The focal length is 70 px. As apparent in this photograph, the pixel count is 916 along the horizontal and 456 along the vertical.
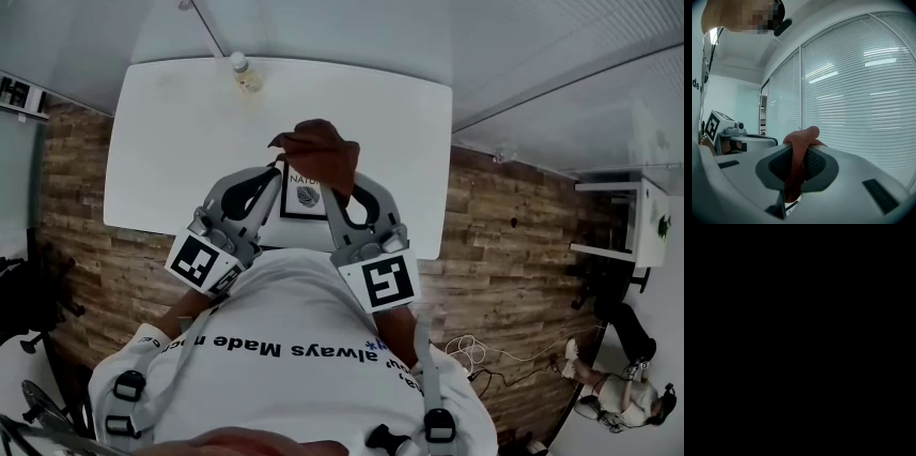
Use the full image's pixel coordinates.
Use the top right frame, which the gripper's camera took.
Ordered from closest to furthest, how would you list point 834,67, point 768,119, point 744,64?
point 834,67 → point 768,119 → point 744,64

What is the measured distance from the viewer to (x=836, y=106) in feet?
1.56

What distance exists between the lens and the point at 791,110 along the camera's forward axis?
2.629 ft

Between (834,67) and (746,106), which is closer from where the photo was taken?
(834,67)

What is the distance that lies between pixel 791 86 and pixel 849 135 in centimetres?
84.7

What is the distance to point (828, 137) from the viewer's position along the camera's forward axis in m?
0.50

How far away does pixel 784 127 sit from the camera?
34.53 inches

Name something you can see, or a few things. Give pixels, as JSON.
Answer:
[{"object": "cloth", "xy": [798, 162]}]

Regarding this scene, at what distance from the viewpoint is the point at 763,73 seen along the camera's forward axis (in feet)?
6.54

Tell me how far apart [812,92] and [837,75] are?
0.869ft

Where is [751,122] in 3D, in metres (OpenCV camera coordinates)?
(-1.719, 0.349, 1.800)

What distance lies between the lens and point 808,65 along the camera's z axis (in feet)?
2.22

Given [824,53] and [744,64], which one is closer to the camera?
[824,53]

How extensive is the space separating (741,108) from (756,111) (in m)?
0.52

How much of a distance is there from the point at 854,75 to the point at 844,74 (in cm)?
7.1

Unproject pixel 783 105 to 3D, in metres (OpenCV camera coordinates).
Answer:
(-0.295, -0.093, 0.929)

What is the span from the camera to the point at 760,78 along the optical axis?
1.96 m

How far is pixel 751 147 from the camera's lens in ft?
0.34
